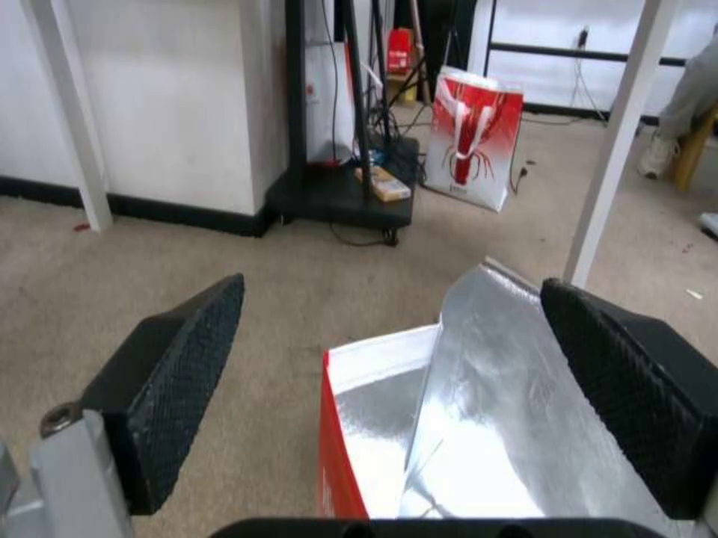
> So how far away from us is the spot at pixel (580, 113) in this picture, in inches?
99.6 inches
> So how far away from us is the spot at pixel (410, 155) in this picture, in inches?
53.0 inches
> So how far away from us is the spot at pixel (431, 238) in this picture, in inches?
41.4 inches
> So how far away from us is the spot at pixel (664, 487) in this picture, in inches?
2.9 inches
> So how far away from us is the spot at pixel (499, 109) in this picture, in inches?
44.5 inches
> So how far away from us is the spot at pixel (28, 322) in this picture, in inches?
27.6 inches
